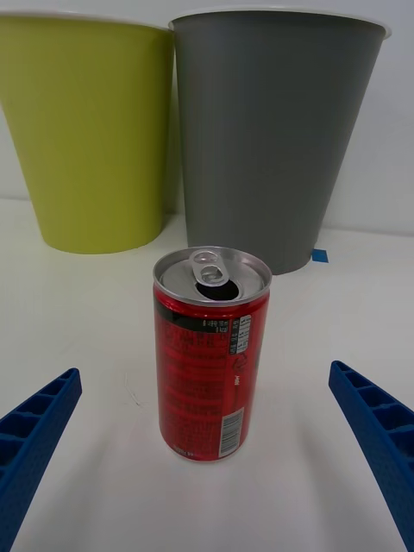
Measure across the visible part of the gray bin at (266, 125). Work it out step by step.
Actual size ~ 17.0 cm
Edge pixels: (178, 100), (343, 154)
Apparent size = sqrt((343 - 178)**2 + (154 - 100)**2) = 174 px
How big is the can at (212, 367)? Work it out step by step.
Actual size ~ 11.0 cm
Edge pixels: (212, 247), (212, 460)
Apparent size = 460 - 247 = 213 px
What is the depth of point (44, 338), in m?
0.262
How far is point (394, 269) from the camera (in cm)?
39.7
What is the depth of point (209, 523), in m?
0.153
